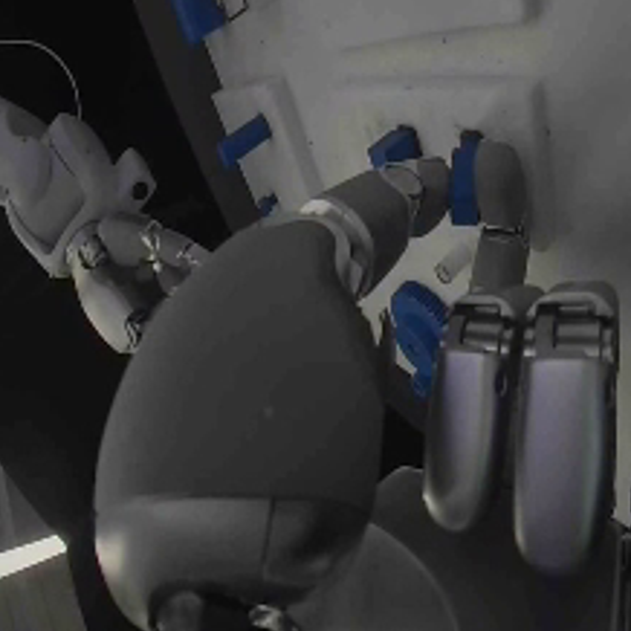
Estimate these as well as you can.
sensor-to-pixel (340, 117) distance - 19.3 centimetres
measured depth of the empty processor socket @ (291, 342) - no empty processor socket visible
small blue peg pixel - (467, 180)
